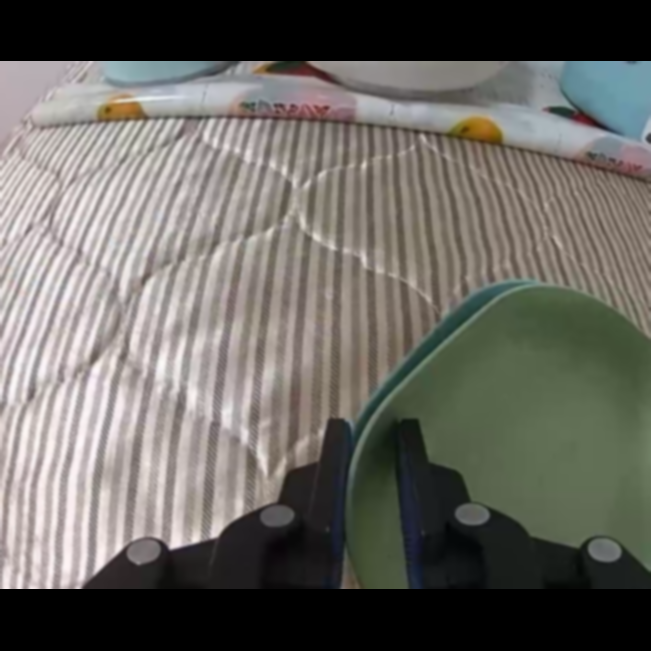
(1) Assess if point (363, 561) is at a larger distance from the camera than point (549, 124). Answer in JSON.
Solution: {"estimate": false}
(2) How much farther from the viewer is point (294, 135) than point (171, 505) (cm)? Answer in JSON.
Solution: {"estimate_cm": 11.1}
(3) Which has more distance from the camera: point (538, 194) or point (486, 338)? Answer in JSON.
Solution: {"estimate": "point (538, 194)"}
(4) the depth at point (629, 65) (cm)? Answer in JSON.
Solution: {"estimate_cm": 24.7}
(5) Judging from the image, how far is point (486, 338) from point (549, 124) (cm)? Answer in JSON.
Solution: {"estimate_cm": 21.6}
